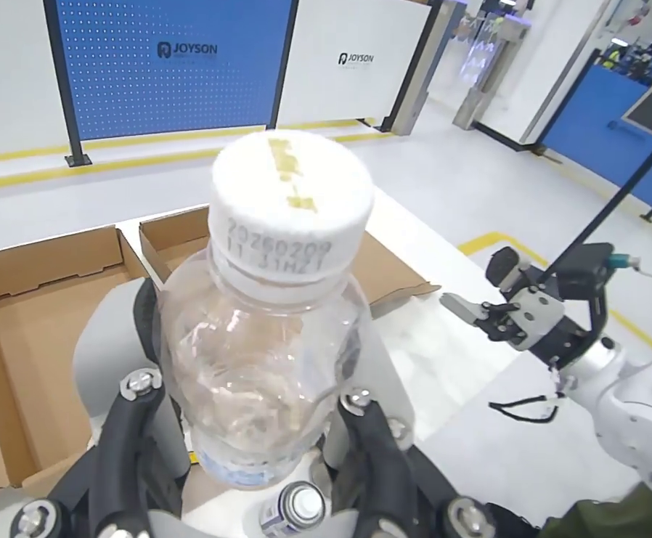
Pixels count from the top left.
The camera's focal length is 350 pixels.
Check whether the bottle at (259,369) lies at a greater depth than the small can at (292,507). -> no
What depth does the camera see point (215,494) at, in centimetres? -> 34 cm
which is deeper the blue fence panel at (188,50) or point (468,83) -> point (468,83)
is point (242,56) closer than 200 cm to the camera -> no
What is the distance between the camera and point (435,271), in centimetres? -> 81 cm
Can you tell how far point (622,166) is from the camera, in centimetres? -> 428 cm
